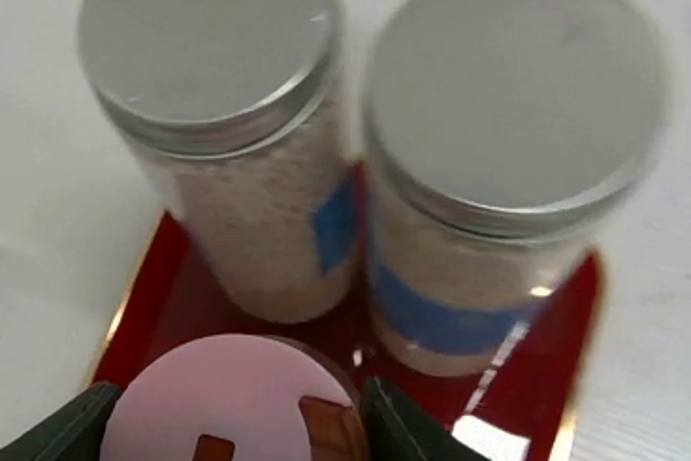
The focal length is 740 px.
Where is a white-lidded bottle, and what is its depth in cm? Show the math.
Location: (211, 17)
Endpoints: (116, 124), (335, 106)
Size in pixels = sqrt((335 - 116)**2 + (124 - 106)**2) = 220 px
Physical size ~ 4.9 cm
Depth = focal length * physical size / size in pixels = 740 * 4.9 / 220 = 16.5 cm
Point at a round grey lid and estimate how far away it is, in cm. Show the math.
Location: (516, 108)
Endpoints: (368, 99), (665, 99)
Size in pixels = 665 - 368 = 297 px
Physical size ~ 5.5 cm
Depth = focal length * physical size / size in pixels = 740 * 5.5 / 297 = 13.7 cm
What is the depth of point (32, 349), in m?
0.306
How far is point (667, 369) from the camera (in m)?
0.267
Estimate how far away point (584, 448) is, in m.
0.263
